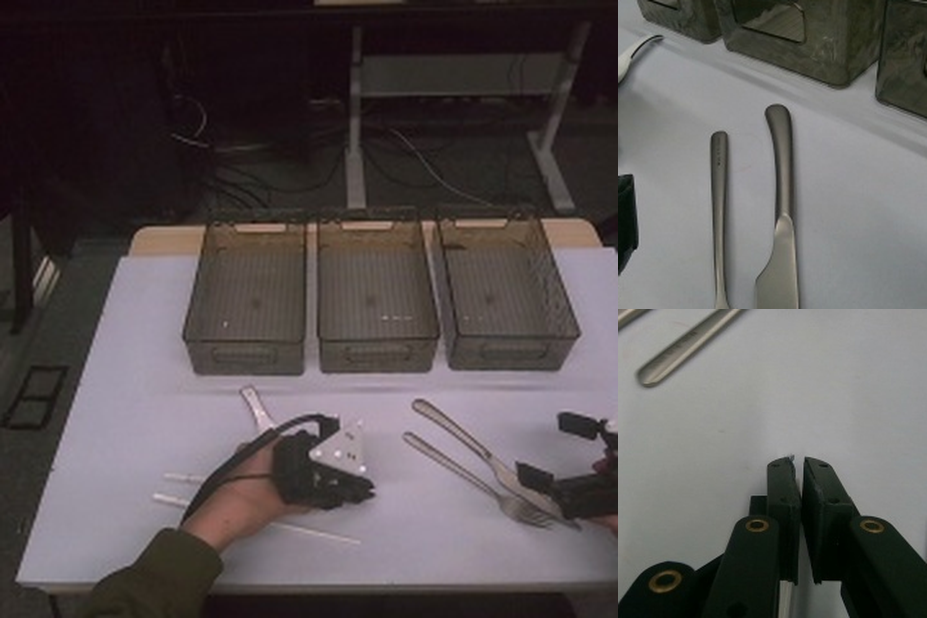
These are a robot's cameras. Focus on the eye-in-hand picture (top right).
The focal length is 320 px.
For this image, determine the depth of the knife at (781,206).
About 19.2 cm from the camera.

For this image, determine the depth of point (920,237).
About 16.9 cm from the camera.

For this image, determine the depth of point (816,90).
About 26.6 cm from the camera.

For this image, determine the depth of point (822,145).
About 22.3 cm from the camera.

